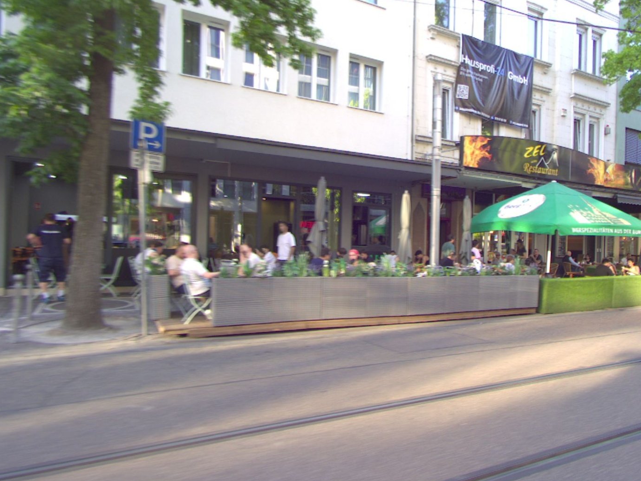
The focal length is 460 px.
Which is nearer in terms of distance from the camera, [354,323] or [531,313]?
[354,323]

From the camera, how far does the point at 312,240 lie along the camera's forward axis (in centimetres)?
926

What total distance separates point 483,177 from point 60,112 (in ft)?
38.6

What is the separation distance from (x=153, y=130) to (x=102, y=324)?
353 cm

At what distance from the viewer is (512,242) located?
1820cm

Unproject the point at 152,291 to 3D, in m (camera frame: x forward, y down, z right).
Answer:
(8.30, 0.85, -2.89)

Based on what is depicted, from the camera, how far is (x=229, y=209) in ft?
63.4

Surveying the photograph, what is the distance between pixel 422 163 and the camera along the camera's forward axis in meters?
13.0

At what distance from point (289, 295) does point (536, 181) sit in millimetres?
10603

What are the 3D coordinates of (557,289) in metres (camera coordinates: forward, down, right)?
(10.98, 1.19, 5.95)

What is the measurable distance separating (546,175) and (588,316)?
23.7 ft

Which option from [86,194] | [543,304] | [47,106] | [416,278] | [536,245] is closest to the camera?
[47,106]

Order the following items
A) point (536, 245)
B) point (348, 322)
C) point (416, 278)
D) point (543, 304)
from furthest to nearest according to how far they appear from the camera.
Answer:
1. point (536, 245)
2. point (543, 304)
3. point (416, 278)
4. point (348, 322)

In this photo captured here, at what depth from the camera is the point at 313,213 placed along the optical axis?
9.30m

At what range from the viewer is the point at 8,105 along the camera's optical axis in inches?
310

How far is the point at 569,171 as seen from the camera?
15.7 meters

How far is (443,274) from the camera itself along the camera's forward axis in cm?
957

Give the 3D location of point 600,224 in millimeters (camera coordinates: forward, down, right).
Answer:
(11433, -417, 7382)

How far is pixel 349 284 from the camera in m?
8.60

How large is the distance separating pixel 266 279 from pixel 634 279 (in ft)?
35.8

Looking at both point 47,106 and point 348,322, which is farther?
point 348,322

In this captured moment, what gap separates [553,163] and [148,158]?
13.0 m
